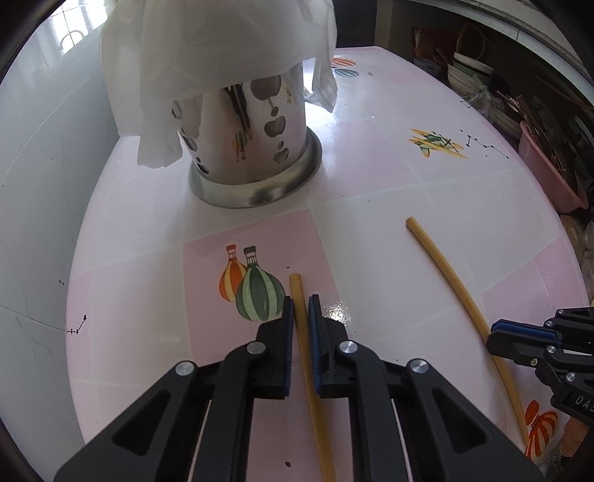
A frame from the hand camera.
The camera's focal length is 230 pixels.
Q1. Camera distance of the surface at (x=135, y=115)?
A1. 74 millimeters.

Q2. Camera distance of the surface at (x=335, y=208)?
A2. 158 millimeters.

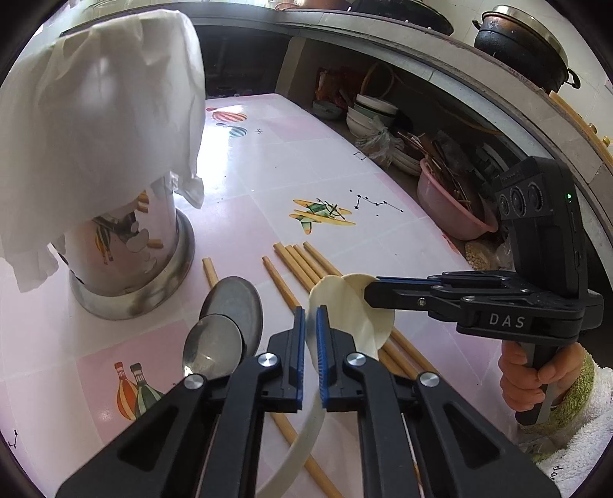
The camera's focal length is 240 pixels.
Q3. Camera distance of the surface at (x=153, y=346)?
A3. 121 millimeters.

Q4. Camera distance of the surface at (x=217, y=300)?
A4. 129 millimeters.

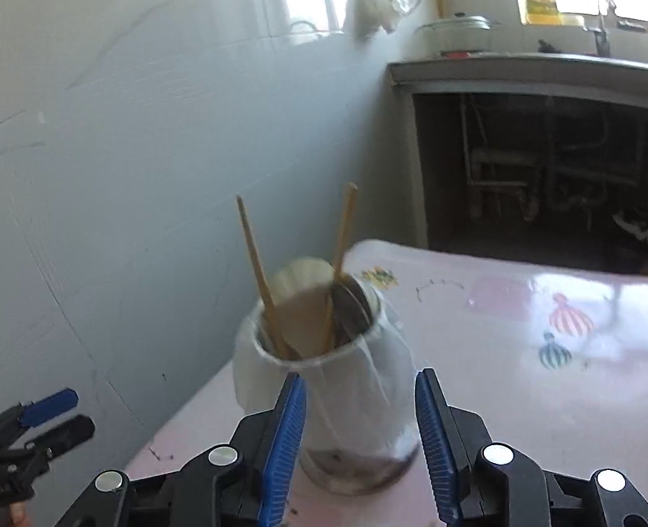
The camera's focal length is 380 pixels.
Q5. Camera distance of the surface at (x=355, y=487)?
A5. 294 millimeters.

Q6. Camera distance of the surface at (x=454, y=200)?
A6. 1525 millimeters.

